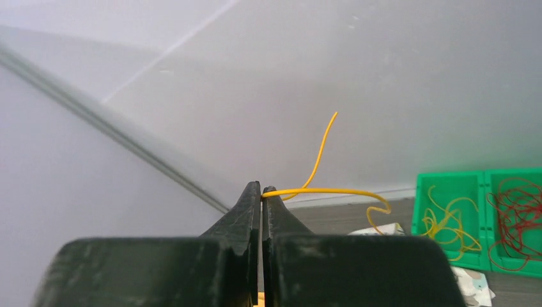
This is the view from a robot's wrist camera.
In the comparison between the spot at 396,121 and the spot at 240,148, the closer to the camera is the spot at 396,121.
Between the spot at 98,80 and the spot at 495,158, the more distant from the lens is the spot at 98,80.
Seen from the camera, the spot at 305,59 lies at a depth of 0.490 m.
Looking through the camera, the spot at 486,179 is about 0.529 m away.
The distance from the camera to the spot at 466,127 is 0.510 m.
